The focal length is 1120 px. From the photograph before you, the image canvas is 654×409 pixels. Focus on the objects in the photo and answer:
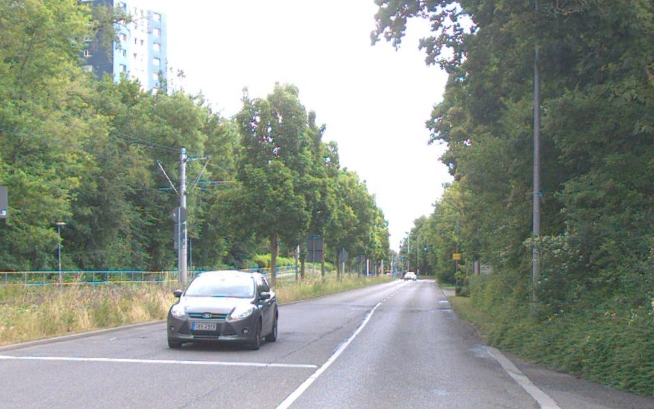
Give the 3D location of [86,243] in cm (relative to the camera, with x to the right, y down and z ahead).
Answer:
(-1594, 248, 7487)

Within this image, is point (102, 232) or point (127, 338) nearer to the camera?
point (127, 338)

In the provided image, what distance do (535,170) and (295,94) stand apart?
3658 centimetres

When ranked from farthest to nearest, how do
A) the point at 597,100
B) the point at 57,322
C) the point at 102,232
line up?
1. the point at 102,232
2. the point at 57,322
3. the point at 597,100

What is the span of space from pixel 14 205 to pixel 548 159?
4508cm

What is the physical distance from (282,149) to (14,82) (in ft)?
48.8

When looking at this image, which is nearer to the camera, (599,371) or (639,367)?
(639,367)

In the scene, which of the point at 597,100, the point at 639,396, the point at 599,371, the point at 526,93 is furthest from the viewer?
the point at 526,93

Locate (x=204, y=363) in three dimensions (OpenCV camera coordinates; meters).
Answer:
(-2.09, 2.58, 19.11)

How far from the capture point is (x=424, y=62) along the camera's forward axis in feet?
88.0

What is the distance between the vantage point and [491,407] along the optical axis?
1332 cm

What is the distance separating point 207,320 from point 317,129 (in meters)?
49.7

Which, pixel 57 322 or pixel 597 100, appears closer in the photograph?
pixel 597 100

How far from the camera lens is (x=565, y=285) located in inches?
827

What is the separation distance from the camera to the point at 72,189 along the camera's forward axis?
63484 millimetres

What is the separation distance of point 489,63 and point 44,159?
1428 inches

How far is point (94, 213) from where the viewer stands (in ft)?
238

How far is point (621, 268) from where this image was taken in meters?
18.3

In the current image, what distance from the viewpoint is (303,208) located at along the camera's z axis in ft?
188

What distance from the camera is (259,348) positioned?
21787 millimetres

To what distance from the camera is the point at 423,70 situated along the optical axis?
2684cm

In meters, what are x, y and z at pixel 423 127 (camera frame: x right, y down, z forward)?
(4.51, -3.40, 52.69)

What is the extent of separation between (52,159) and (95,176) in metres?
10.6
